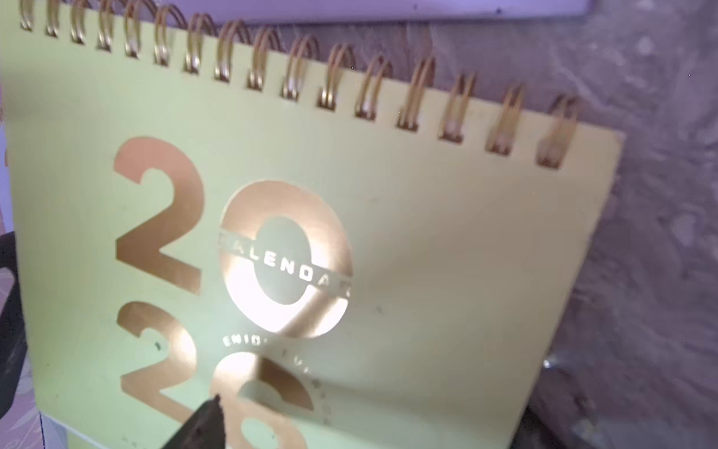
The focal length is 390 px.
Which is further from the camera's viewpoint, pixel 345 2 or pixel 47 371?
pixel 47 371

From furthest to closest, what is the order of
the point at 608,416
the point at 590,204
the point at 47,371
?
the point at 47,371, the point at 608,416, the point at 590,204

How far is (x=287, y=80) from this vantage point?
0.251ft

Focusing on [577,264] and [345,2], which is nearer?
[577,264]

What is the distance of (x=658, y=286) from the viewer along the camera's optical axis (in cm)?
7.6

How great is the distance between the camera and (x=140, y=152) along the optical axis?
9.3cm

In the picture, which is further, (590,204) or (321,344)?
(321,344)

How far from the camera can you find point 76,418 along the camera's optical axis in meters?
0.135

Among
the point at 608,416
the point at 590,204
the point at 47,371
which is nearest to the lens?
the point at 590,204

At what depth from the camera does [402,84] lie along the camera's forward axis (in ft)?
0.230

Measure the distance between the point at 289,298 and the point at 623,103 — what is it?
0.256 ft

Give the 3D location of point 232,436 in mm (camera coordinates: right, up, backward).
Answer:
(-36, -55, -111)

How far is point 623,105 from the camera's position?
7.3cm

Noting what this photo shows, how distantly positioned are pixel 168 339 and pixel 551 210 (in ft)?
0.331

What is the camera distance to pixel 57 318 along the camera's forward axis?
0.400ft

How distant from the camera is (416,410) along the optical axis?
8.8 centimetres

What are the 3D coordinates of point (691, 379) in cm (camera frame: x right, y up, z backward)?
(6.3, -2.7, -7.6)

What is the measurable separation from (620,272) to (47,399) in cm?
17.9

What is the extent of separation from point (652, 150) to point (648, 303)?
28mm

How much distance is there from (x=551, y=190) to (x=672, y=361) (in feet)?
0.139

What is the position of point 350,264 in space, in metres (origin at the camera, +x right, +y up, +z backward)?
(-0.002, -0.008, -0.083)

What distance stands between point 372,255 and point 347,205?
11 millimetres

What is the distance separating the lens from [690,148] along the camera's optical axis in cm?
6.8
